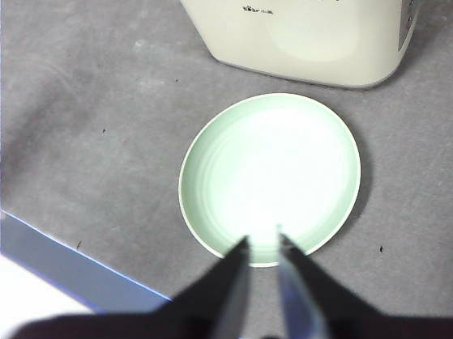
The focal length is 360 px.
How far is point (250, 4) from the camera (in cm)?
34.3
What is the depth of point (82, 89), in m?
0.54
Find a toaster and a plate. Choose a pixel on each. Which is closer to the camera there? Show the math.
Toaster: pixel (332, 32), depth: about 34.0 cm
Plate: pixel (271, 168), depth: about 41.2 cm
Compare the depths: 34.0 < 41.2
Closer to the camera: toaster
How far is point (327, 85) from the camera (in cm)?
43.2
